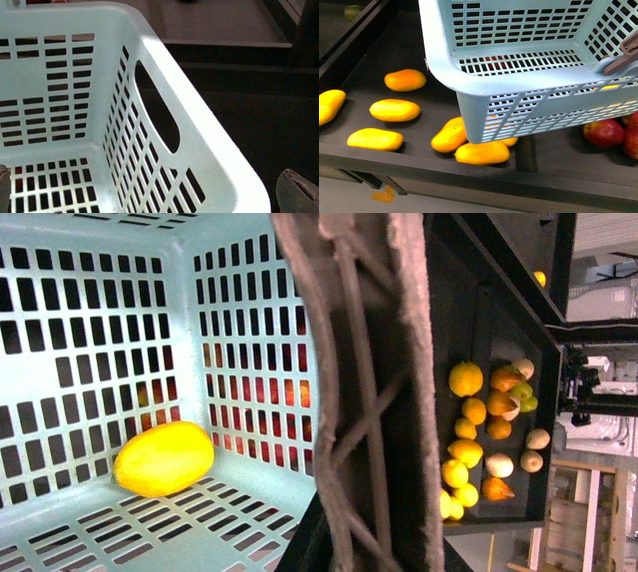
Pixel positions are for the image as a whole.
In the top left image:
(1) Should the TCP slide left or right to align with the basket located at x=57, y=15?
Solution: For the basket located at x=57, y=15, it's left.
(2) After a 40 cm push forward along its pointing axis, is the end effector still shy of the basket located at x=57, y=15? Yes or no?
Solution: no
